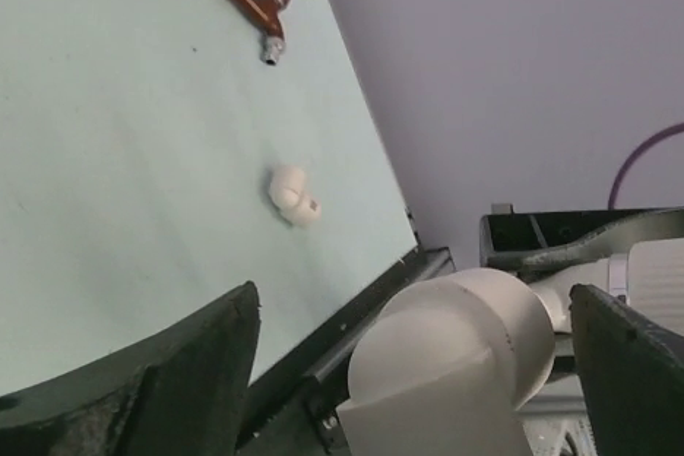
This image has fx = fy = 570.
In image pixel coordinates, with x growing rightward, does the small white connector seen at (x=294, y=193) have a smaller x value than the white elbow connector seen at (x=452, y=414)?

yes

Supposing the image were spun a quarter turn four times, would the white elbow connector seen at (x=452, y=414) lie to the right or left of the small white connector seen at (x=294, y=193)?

right

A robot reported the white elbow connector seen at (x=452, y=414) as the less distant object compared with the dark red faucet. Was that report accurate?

yes

